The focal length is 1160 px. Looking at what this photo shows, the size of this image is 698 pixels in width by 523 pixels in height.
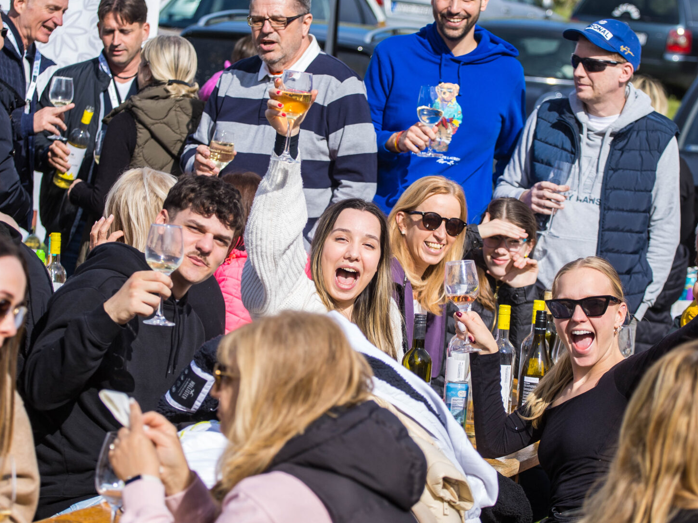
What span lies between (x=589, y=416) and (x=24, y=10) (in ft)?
12.8

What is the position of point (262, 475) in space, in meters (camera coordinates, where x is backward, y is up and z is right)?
(-2.38, -0.44, -0.18)

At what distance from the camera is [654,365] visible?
240 centimetres

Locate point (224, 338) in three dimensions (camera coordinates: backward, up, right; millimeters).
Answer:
(-2617, -174, -279)

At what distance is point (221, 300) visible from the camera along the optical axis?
4.46 metres

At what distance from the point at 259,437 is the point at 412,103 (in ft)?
11.1

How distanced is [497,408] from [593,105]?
1.94 metres

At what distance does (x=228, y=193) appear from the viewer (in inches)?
159

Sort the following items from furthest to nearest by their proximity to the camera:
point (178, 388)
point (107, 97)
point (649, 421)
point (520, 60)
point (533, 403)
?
point (520, 60) > point (107, 97) > point (533, 403) > point (178, 388) > point (649, 421)

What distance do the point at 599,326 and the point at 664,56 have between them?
14998 mm

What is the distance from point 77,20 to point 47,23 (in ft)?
2.92

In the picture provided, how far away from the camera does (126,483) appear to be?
2.56 meters

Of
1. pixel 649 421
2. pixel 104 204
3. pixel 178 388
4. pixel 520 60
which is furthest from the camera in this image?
pixel 520 60

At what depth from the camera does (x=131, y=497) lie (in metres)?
2.52

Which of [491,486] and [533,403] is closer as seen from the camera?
[491,486]

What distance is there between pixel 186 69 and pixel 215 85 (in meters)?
0.63

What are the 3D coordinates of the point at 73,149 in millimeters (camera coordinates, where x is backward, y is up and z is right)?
(-6439, 618, -1522)

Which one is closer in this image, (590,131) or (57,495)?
(57,495)

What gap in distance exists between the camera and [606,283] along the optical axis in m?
3.92

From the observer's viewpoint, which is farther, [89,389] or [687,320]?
[687,320]

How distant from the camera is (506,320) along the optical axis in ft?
14.6

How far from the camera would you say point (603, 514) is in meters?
2.35

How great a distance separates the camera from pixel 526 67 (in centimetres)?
1198
